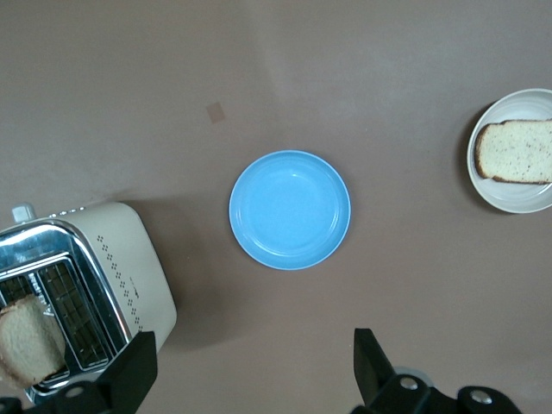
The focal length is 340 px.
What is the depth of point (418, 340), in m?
0.609
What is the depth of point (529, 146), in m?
0.542
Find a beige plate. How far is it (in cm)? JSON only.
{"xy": [517, 197], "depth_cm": 56.0}
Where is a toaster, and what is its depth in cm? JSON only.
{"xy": [130, 258], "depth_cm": 47.4}
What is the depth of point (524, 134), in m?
0.539
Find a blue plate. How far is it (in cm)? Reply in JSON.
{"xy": [290, 209], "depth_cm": 56.1}
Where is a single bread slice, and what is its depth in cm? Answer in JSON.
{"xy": [517, 151], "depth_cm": 54.3}
